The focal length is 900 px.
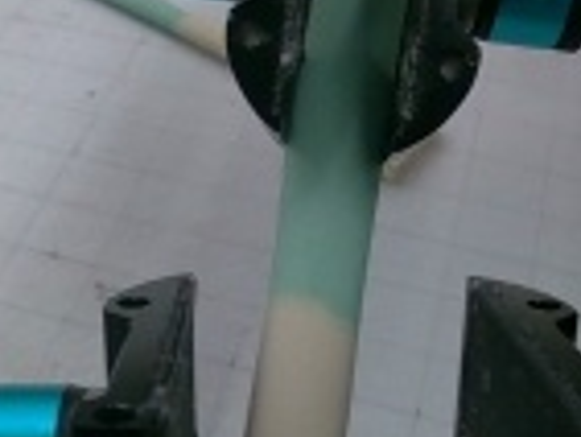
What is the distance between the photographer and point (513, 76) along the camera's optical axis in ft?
1.033

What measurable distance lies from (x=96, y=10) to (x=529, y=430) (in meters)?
0.273

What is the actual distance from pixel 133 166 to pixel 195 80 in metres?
0.044

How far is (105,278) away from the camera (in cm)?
24.5

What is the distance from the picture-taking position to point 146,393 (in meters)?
0.078

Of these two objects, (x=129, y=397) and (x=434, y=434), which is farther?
(x=434, y=434)

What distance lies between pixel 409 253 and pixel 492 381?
156 millimetres

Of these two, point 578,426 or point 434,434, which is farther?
point 434,434

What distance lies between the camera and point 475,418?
0.368ft

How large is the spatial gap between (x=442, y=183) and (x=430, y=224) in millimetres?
18

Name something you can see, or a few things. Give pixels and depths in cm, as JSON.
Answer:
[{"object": "spatula", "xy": [319, 253], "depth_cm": 12.1}]

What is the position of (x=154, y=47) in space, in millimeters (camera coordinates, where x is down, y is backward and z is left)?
(-58, -314, 47)

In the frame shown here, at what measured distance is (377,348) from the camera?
23.5 cm

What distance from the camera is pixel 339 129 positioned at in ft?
0.419

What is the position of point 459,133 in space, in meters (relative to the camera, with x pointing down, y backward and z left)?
(-0.026, -0.293, -0.054)

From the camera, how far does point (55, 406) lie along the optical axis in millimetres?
79

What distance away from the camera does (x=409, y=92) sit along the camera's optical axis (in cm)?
11.8
